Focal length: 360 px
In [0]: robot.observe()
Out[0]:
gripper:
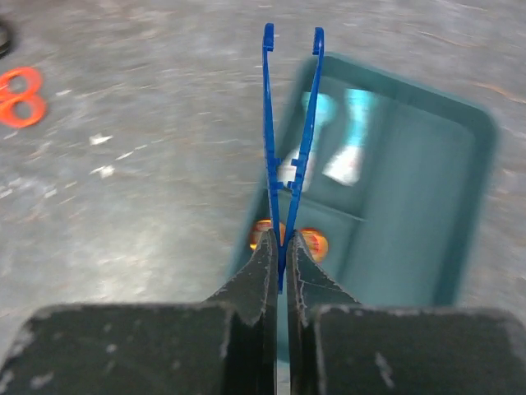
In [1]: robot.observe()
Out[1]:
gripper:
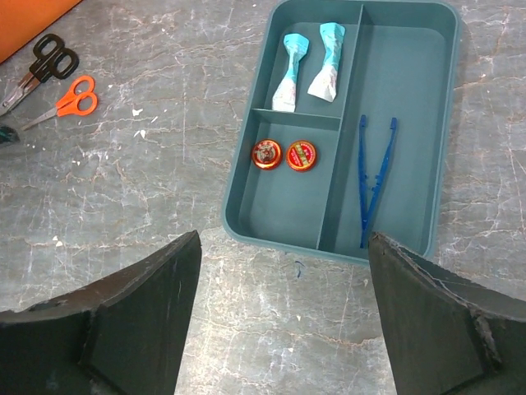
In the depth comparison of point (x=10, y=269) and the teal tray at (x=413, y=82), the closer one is the teal tray at (x=413, y=82).
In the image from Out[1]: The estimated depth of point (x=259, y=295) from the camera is 11.1 inches.
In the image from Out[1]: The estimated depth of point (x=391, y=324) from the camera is 4.5 inches.
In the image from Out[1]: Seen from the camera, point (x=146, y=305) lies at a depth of 3.7 inches.
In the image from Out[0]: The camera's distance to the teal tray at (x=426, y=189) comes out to 10.4 inches.
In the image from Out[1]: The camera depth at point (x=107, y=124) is 14.2 inches.
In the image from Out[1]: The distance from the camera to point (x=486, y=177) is 10.1 inches.
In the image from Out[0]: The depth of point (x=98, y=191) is 10.6 inches.
